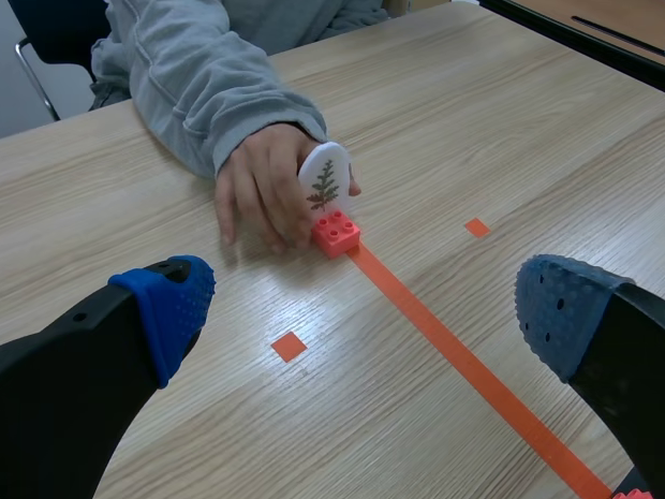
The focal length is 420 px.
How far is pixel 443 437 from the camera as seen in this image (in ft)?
0.921

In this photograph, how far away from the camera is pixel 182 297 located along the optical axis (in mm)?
97

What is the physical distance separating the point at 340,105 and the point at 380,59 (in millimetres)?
122

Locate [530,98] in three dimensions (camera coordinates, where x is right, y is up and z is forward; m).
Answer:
(0.251, 0.192, 0.534)

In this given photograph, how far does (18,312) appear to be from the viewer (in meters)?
0.324

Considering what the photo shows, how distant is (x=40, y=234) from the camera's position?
371 mm

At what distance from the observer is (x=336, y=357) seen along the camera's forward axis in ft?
1.025

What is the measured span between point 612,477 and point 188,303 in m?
0.307

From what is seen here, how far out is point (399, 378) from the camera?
304 mm

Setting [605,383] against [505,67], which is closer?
[605,383]

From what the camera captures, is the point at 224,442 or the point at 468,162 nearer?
the point at 224,442

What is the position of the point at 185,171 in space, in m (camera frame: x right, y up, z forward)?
(-0.149, 0.079, 0.426)

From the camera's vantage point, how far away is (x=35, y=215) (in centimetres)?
38.4

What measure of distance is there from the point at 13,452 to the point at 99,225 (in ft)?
1.189

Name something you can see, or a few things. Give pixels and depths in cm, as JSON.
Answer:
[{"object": "pressed leaf", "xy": [325, 185], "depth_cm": 34.6}, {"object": "red brick", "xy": [336, 234], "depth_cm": 36.2}]

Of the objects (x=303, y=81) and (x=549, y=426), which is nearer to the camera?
(x=549, y=426)

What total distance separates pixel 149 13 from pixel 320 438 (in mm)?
458

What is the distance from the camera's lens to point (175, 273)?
9.7 cm
